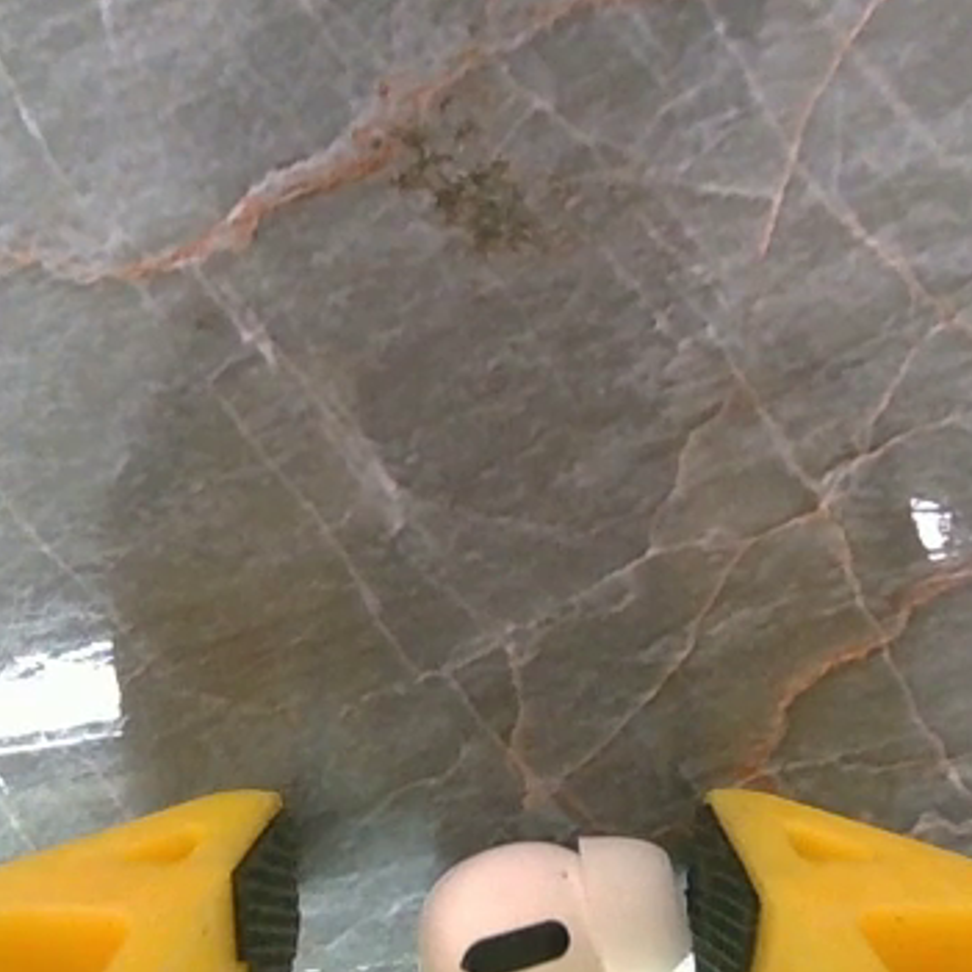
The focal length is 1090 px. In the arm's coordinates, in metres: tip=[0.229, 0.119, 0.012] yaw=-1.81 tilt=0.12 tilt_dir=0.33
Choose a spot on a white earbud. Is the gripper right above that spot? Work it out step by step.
White earbud: pixel (549, 940)
Going straight down, the gripper lands at: (494, 838)
Error right in the image ≈ 0.006 m
Error up in the image ≈ -0.002 m
Image right, in the arm's axes = (cos(yaw), sin(yaw)) = (cos(-1.81), sin(-1.81)) = (-0.237, -0.972)
Image up, in the arm's axes = (-sin(yaw), cos(yaw)) = (0.972, -0.237)
Move = error right × image right + error up × image up = 0.006 × (-0.237, -0.972) + (-0.002) × (0.972, -0.237) = (-0.003, -0.005) m
Goal = tip + move = (0.229, 0.119) + (-0.003, -0.005) = (0.226, 0.114) m
Distance to move = √((-0.003)² + (-0.005)²) = 0.006 m
Lined up (within 0.02 m)? 0.006 < 0.02, so yes
